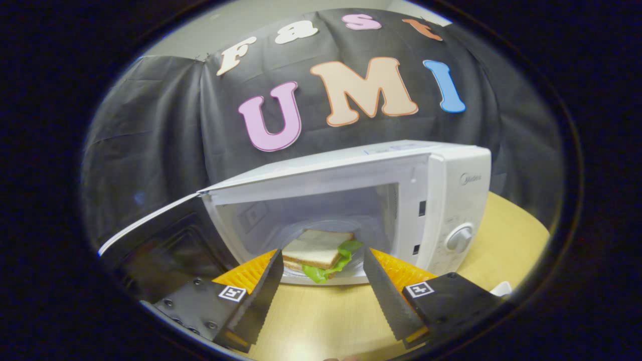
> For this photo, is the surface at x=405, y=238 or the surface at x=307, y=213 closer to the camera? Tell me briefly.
The surface at x=405, y=238 is nearer.
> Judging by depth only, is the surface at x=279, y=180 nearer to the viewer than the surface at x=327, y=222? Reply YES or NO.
YES
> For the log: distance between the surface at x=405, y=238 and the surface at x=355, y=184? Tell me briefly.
About 12.2cm, straight-line.
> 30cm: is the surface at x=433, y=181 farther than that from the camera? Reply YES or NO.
NO
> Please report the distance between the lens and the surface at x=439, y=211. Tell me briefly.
Roughly 15.4cm.
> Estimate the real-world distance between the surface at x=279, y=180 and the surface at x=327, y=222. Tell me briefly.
About 29.7cm, straight-line.
